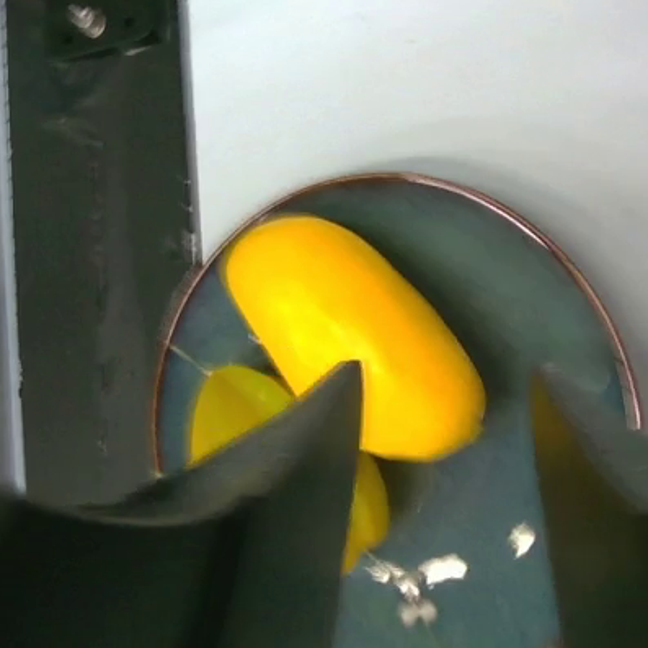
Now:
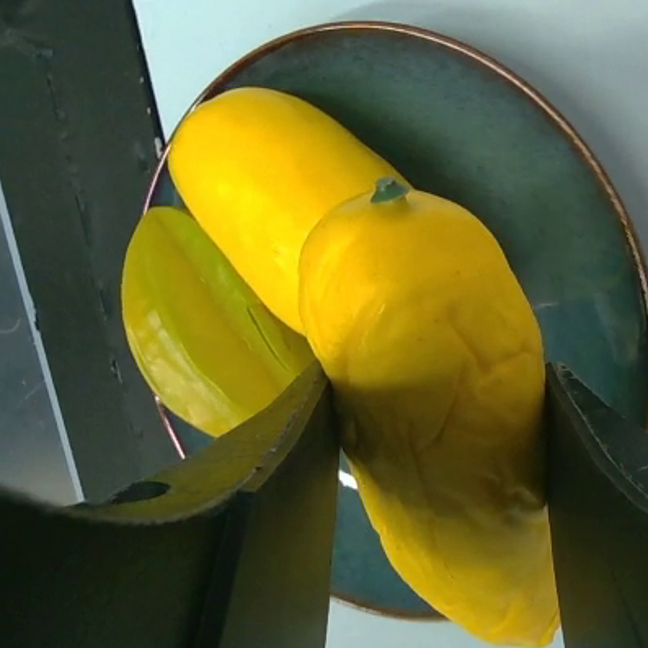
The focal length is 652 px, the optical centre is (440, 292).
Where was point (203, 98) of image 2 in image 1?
[265, 217]
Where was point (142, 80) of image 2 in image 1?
[189, 182]
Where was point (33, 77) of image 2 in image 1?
[76, 162]
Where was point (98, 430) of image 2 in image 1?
[66, 504]
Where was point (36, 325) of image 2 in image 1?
[19, 392]
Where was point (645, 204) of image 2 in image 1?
[632, 349]
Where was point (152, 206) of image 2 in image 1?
[191, 296]
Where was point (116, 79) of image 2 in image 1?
[163, 177]
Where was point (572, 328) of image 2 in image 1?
hidden
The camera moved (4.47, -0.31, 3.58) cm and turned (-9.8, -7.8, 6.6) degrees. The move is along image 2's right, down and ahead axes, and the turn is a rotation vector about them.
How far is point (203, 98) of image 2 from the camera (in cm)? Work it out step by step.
Match in image 1: (265, 217)
Lens distortion: small
With the camera's turn undone = (265, 217) rotated by (9.8, 7.8, -6.6) degrees = (339, 120)
Parallax in x = 339 - 203 = 136 px
Pixels from centre = 339 - 440 = -101 px
Depth = (focal length * move right - pixels from centre * move ahead) / parallax = (652 * 4.47 - (-101) * 3.58) / 136 = (2914.44 - (-361.58)) / 136 = 3276.02 / 136 = 24.1 cm
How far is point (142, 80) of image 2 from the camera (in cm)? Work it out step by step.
Match in image 1: (189, 182)
Lens distortion: small
With the camera's turn undone = (189, 182) rotated by (9.8, 7.8, -6.6) degrees = (261, 95)
Parallax in x = 261 - 142 = 119 px
Pixels from centre = 261 - 440 = -179 px
Depth = (focal length * move right - pixels from centre * move ahead) / parallax = (652 * 4.47 - (-179) * 3.58) / 119 = (2914.44 - (-640.82)) / 119 = 3555.26 / 119 = 29.9 cm
